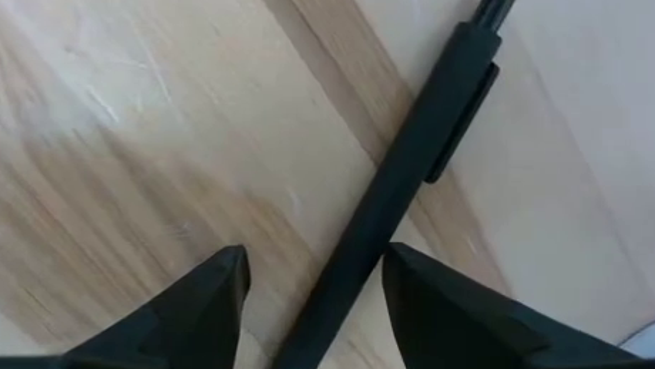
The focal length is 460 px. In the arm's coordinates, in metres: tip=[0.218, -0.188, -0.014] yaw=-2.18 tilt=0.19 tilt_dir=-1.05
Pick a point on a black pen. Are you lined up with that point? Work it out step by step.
Black pen: pixel (396, 180)
Spot straight below the gripper: (308, 264)
Offset right in the picture: about 0.018 m
Offset up in the picture: about 0.021 m
Picture right, in the arm's axes = (cos(yaw), sin(yaw)) = (cos(-2.18), sin(-2.18)) = (-0.572, -0.820)
Picture up, in the arm's axes = (-sin(yaw), cos(yaw)) = (0.820, -0.572)
Move = offset right * picture right + offset up * picture up = 0.018 * (-0.572, -0.820) + 0.021 * (0.820, -0.572) = (0.007, -0.027) m
Goal = tip + move = (0.218, -0.188) + (0.007, -0.027) = (0.225, -0.215) m
Length of the move = sqrt(0.007^2 + (-0.027)^2) = 0.028 m
Lined up (within 0.02 m)? 0.028 >= 0.02, so no
